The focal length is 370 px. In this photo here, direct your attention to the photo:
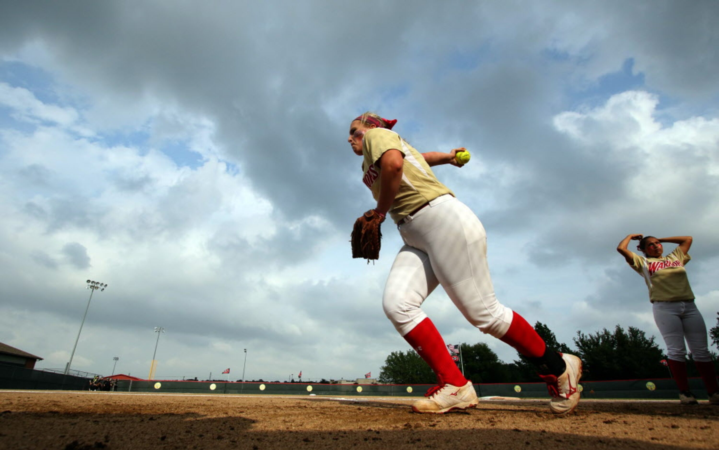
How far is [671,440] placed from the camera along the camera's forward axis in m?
1.56

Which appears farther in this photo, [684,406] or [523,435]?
[684,406]

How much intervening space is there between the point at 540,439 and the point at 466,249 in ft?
4.14

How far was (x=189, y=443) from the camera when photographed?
5.31 feet

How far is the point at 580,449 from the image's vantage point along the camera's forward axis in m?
1.45

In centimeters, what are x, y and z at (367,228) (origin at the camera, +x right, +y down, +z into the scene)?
(6, 3, 279)

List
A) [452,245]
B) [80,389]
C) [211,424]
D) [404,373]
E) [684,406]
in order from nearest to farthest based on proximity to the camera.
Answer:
[211,424] → [452,245] → [684,406] → [80,389] → [404,373]

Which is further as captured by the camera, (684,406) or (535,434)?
(684,406)

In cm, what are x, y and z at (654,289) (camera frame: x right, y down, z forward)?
(345, 76, 435)

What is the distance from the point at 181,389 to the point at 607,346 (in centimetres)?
4203

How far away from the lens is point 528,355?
277 centimetres

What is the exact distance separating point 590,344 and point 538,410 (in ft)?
157

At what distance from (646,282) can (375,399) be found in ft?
13.8

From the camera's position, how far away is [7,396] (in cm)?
342

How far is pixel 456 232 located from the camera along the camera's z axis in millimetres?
2629

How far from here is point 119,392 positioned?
642 centimetres

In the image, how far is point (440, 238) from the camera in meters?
2.66

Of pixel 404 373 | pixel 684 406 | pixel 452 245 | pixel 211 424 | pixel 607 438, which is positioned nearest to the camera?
pixel 607 438

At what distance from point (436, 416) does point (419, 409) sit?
16cm

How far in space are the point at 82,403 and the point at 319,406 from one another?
2.06m

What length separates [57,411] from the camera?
242cm

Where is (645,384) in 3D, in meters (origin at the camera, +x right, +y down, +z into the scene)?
(8.39, 4.69, 10.88)

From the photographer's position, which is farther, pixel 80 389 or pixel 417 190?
pixel 80 389
